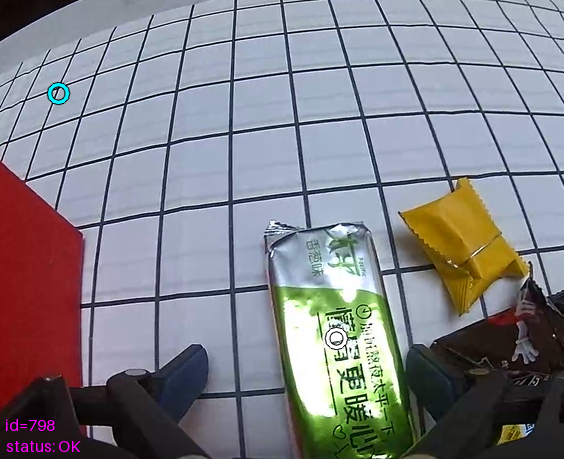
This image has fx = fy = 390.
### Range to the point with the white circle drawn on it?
Around 14.1 cm

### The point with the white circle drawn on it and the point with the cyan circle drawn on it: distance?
Around 28.6 cm

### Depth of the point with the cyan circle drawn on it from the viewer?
Around 26.8 cm

